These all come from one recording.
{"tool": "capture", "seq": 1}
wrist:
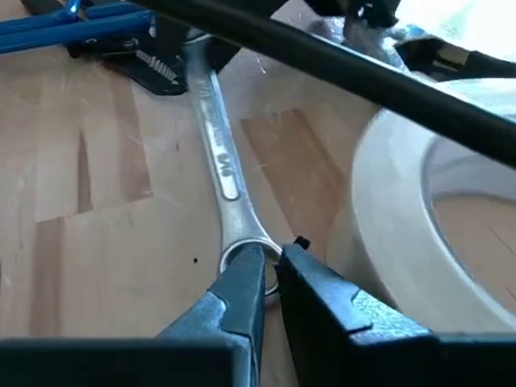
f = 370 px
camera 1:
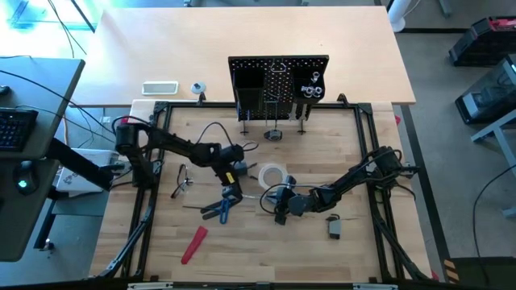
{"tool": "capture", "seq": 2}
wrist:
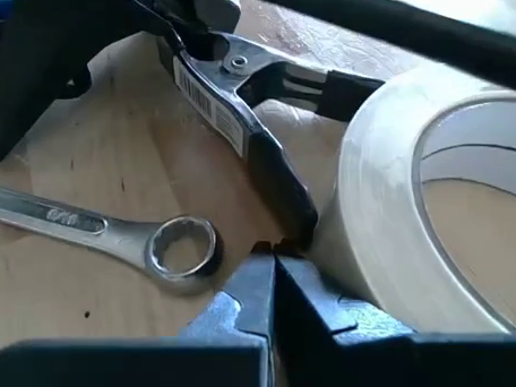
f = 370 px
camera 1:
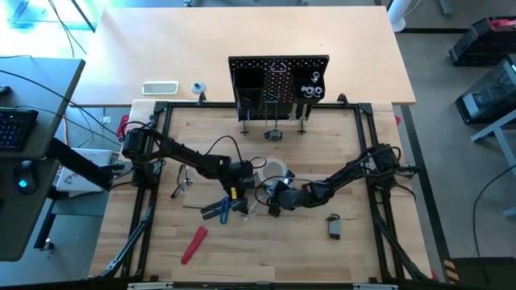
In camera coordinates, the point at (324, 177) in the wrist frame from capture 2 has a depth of 0.130 m.
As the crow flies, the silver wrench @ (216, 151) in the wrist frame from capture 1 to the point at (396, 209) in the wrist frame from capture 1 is 0.064 m.
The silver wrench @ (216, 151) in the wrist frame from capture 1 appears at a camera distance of 0.126 m.
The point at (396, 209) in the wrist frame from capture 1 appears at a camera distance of 0.087 m.
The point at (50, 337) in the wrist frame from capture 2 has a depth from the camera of 0.092 m.
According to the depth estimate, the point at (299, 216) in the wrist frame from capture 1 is 0.115 m from the camera.
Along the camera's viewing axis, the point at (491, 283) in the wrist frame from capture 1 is 0.104 m out.
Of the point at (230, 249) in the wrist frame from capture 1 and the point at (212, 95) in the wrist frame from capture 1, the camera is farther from the point at (212, 95) in the wrist frame from capture 1.
